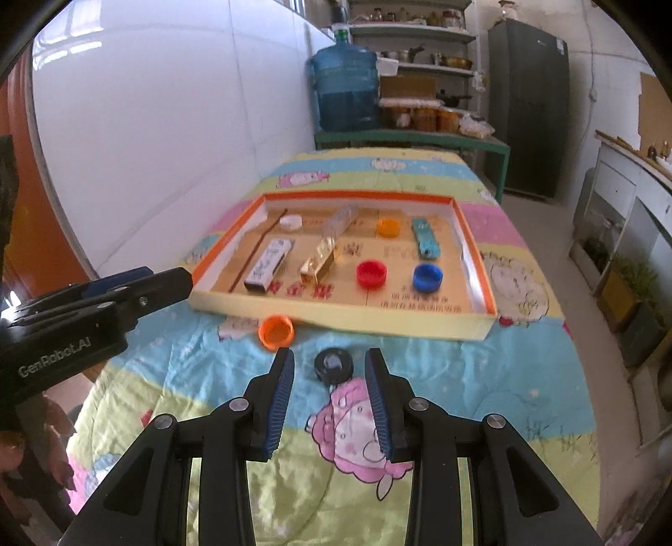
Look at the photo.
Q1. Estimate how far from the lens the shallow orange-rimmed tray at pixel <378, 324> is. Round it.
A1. Around 21 centimetres.

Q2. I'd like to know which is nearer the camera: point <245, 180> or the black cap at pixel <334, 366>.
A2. The black cap at pixel <334, 366> is the nearer one.

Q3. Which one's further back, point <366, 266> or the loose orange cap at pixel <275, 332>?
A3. Farther: point <366, 266>

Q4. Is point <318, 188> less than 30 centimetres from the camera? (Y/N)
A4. N

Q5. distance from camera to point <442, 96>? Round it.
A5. Close to 148 centimetres.

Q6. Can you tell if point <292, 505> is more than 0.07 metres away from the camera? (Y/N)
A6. Y

